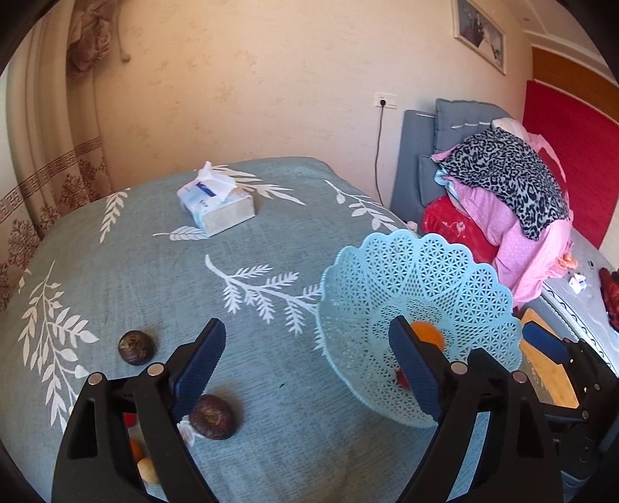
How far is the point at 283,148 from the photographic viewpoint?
44.32 inches

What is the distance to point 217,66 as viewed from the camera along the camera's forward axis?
0.75 metres

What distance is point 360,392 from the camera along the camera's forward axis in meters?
0.15

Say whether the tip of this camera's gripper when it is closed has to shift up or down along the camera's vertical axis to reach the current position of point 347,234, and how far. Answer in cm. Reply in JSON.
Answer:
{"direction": "up", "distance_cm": 6.7}

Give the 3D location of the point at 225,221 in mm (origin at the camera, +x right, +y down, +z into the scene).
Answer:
(-126, -54, 352)

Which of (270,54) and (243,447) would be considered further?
(270,54)

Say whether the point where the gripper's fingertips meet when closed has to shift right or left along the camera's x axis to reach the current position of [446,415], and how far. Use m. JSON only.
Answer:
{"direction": "right", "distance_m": 0.040}

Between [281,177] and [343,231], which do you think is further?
[281,177]

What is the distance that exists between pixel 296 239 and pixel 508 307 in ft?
0.97

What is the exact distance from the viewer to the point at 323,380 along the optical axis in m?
0.20

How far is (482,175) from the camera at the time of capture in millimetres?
1011

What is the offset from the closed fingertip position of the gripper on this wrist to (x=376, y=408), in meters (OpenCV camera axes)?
(0.047, 0.068, 0.002)

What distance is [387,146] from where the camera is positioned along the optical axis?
1352mm

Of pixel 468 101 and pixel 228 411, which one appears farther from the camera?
pixel 468 101

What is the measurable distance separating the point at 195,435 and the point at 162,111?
1.14 m

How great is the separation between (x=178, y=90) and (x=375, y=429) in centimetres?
121.9

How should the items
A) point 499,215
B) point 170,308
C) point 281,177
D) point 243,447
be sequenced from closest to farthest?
point 243,447, point 170,308, point 281,177, point 499,215

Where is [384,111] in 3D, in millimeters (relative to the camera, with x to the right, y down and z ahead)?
(472, -873, 1198)

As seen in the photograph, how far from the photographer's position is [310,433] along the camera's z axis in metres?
0.16

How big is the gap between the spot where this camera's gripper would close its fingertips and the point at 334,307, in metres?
0.09

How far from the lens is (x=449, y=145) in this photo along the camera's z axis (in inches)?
47.95

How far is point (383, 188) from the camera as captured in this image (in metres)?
1.55

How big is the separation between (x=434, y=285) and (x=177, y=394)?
0.28 m

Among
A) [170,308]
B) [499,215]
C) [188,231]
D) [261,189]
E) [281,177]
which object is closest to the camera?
[170,308]

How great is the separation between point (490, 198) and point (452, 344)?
1.15m

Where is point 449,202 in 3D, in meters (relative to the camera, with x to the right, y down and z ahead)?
(0.860, -0.320, 1.225)

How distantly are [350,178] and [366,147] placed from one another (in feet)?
0.73
